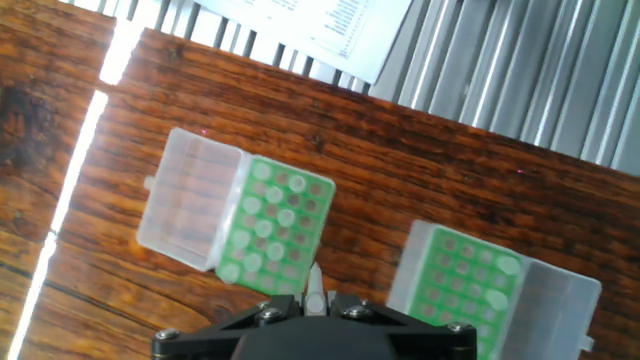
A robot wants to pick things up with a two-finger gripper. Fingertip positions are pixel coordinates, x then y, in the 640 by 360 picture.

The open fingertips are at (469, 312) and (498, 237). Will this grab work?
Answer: No

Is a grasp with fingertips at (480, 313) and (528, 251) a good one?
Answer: Yes

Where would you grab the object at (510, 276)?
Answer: [[488, 320], [517, 245]]

